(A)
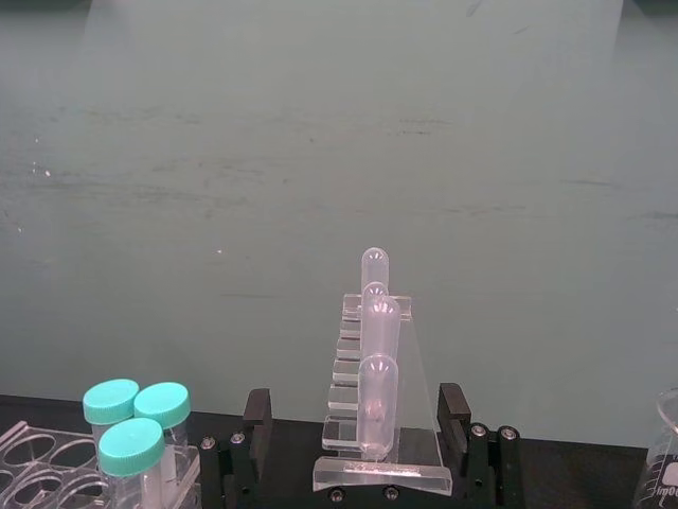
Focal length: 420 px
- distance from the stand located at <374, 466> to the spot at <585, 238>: 696 millimeters
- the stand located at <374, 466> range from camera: 135 millimeters
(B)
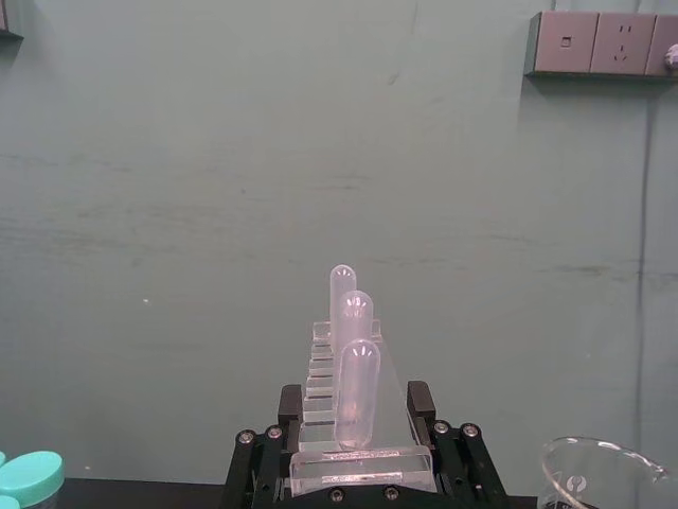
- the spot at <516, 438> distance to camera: 815 millimeters
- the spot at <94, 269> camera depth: 737 millimeters
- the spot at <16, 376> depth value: 781 millimeters
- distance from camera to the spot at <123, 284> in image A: 821 millimeters
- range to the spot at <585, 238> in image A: 694 millimeters
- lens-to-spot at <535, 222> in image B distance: 712 millimeters
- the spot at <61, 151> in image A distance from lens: 747 millimeters
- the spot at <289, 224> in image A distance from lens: 747 millimeters
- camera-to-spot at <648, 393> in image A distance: 784 millimeters
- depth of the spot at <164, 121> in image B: 681 millimeters
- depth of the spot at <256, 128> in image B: 682 millimeters
